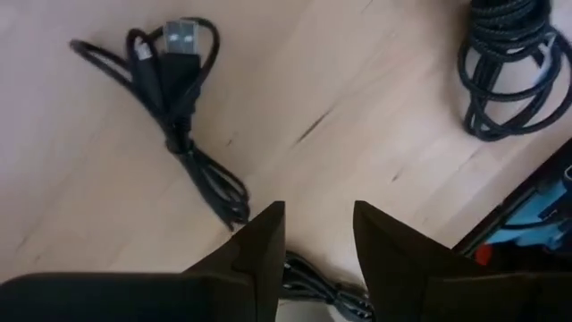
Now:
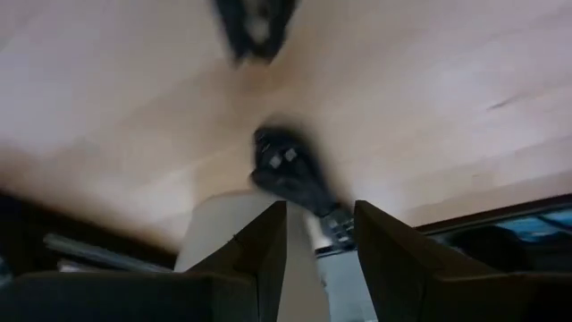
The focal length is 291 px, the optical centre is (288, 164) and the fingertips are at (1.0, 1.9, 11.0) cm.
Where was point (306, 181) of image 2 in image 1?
[305, 279]
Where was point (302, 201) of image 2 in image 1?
[312, 293]
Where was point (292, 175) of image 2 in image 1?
[293, 279]
